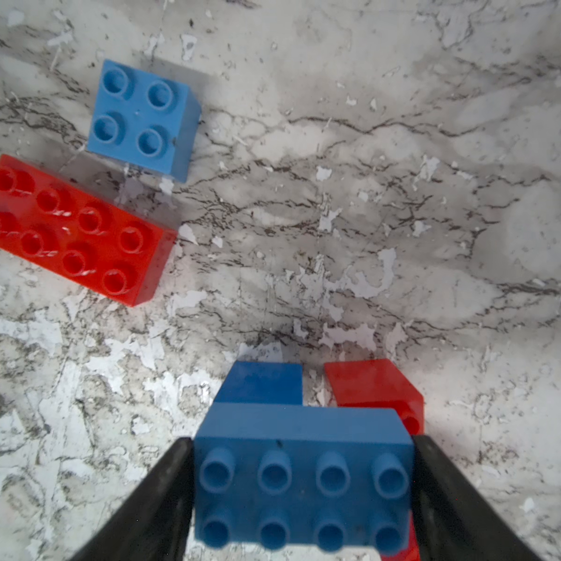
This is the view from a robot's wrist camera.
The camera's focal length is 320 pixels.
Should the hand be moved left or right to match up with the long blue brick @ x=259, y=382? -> left
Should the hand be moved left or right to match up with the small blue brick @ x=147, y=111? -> left
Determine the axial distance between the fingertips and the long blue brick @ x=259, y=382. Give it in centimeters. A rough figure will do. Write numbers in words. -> three centimetres
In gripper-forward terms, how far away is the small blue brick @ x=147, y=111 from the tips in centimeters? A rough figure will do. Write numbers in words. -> seven centimetres
